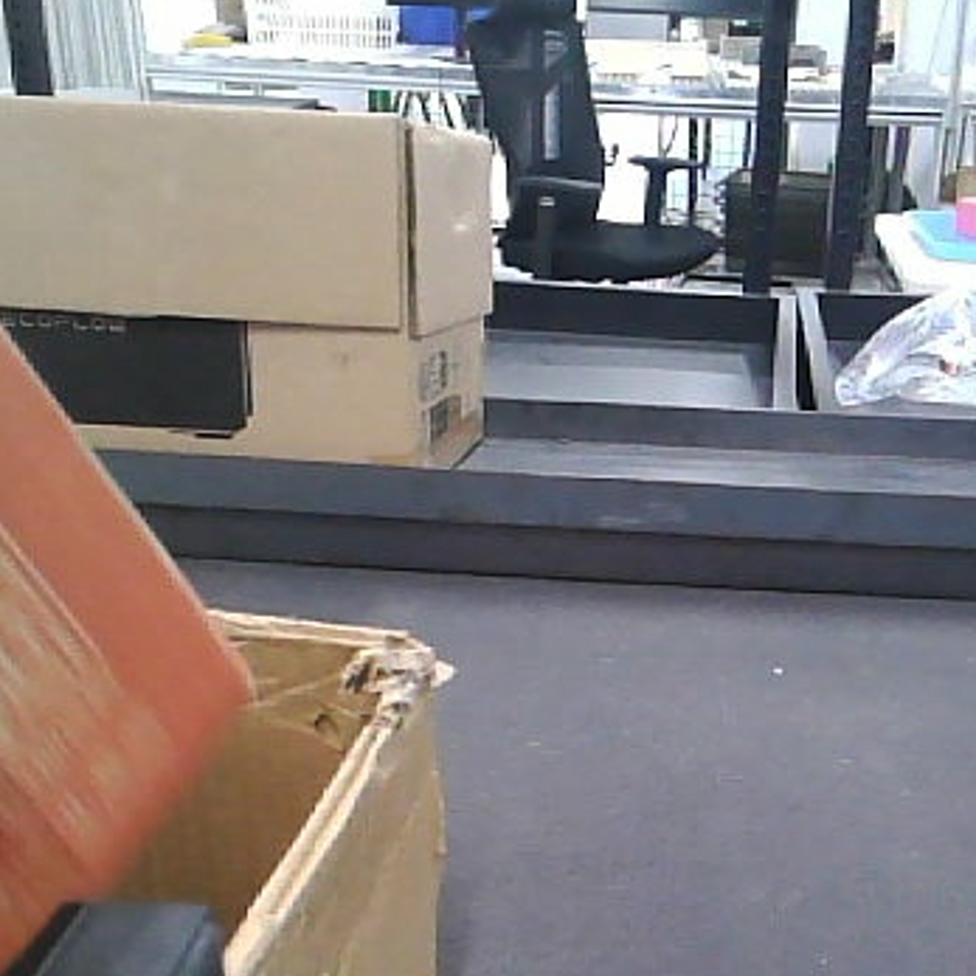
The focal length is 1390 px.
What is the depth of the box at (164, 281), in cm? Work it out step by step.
Actual span: about 21.9 cm
Edge pixels: (156, 446), (173, 106)
Span in the image = sqrt((173 - 156)^2 + (446 - 106)^2) = 340 px
Depth = focal length * actual span / span in the image = 1390 * 21.9 / 340 = 89.5 cm
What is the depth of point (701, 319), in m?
1.82
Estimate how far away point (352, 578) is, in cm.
94.5
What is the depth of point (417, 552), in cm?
95.1
